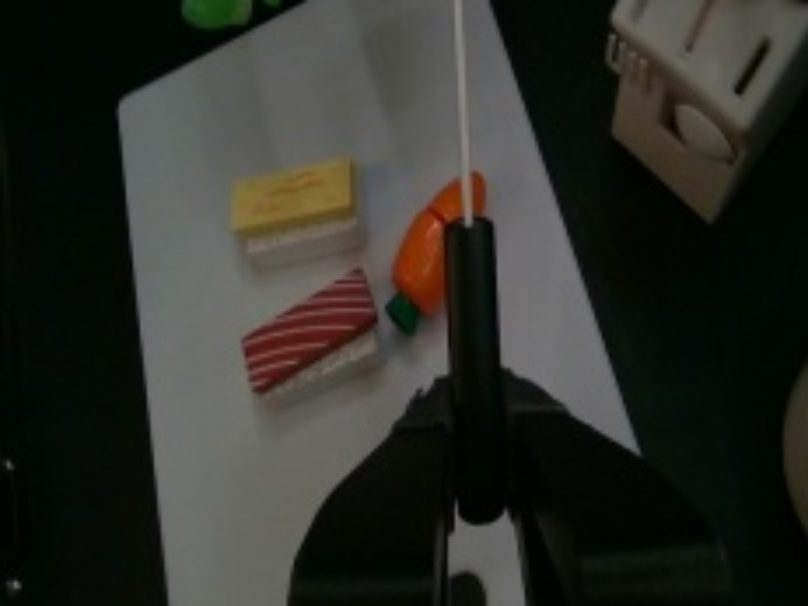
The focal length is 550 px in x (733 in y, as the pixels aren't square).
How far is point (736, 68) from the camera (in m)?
0.228
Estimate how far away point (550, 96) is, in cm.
37.0
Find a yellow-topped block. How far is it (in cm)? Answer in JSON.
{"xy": [323, 190], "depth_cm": 34.5}
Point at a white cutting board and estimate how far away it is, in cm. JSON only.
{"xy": [362, 71], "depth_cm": 40.2}
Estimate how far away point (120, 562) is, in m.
0.336
